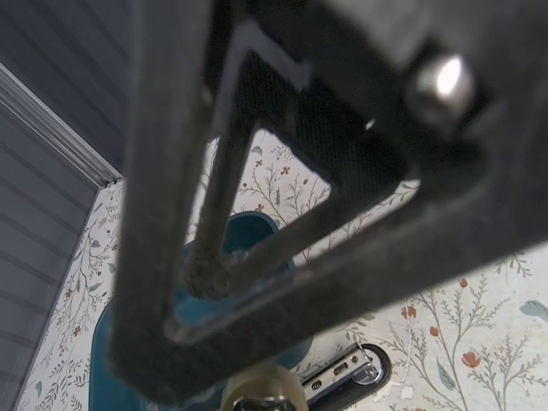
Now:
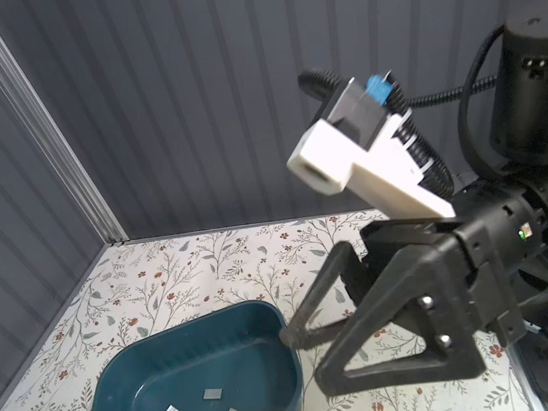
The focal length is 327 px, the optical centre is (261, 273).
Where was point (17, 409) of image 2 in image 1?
[43, 370]
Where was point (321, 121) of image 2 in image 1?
moved
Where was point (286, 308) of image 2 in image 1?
[289, 213]
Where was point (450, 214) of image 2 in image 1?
out of view
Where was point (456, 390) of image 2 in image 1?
[515, 274]
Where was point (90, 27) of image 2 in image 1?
out of view
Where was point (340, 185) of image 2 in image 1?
moved
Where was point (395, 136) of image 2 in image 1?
moved
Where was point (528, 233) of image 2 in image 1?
out of view
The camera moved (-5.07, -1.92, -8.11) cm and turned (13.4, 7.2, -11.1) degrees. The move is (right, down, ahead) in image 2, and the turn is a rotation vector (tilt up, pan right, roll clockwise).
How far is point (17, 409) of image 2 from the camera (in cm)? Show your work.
In image 1: (43, 370)
Lens distortion: small, but non-square pixels can throw off triangulation
Estimated depth ≈ 49.7 cm
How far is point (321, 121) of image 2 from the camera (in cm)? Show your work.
In image 1: it moved, so can't triangulate
Estimated depth ≈ 16.3 cm
